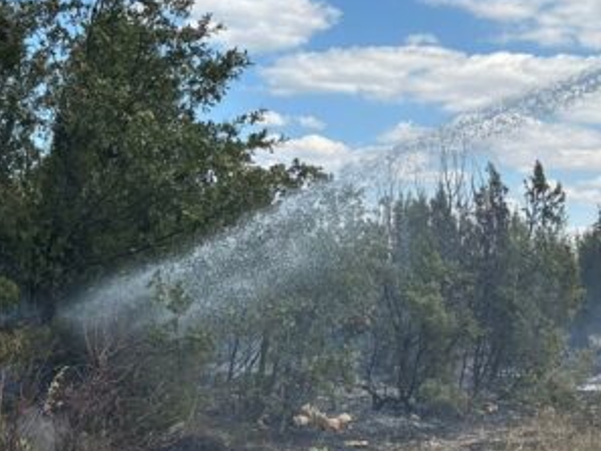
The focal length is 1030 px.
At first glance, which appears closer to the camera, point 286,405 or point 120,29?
point 120,29

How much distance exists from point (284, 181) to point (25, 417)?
5615 millimetres

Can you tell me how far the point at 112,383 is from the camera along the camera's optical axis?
7.63 meters

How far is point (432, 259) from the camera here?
1804 centimetres

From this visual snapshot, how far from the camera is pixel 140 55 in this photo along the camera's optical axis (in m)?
11.7

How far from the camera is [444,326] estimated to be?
17523 millimetres

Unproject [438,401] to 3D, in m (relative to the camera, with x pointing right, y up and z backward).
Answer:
(2.28, -2.92, -17.12)

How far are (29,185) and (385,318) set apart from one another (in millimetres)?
8291

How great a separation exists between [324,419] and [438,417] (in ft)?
8.70

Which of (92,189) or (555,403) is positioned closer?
(92,189)

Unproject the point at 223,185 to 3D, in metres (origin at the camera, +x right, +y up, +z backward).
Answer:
(-0.81, 0.44, -11.34)

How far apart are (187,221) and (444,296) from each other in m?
8.60

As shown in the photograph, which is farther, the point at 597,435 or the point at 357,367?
the point at 357,367

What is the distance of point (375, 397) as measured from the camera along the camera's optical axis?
17.6 meters

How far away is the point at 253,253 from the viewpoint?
41.2 ft

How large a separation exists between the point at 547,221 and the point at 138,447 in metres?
17.5

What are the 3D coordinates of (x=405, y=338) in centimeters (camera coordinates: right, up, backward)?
(182, -196, -1788)

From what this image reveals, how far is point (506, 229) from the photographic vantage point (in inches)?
835

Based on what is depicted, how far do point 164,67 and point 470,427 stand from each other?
8003mm

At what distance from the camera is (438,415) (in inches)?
684

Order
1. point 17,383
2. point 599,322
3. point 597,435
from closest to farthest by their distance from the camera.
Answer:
point 17,383
point 597,435
point 599,322

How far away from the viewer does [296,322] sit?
14.2 metres

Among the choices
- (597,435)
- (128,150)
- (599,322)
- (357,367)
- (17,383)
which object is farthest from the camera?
(599,322)
